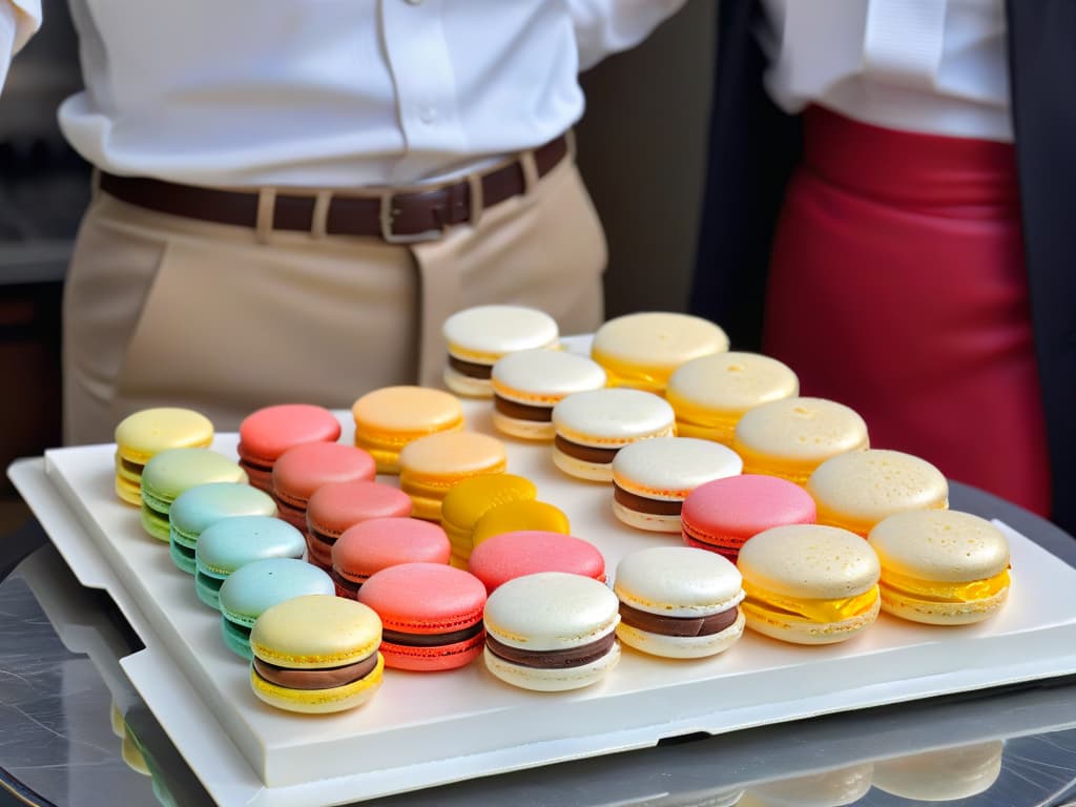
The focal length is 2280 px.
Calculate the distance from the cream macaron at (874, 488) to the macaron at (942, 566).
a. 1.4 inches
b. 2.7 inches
b. 2.7 inches

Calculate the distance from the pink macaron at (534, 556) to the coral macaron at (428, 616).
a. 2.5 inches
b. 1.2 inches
a. 2.5 inches

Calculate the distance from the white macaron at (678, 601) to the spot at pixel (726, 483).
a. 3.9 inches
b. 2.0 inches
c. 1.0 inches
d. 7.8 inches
a. 3.9 inches

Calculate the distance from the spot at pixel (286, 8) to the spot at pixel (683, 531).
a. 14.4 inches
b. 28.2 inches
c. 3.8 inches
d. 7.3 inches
a. 14.4 inches

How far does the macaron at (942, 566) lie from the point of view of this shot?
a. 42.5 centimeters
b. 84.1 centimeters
b. 84.1 centimeters

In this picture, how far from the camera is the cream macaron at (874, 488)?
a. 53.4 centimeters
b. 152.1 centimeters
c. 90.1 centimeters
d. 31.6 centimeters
c. 90.1 centimeters

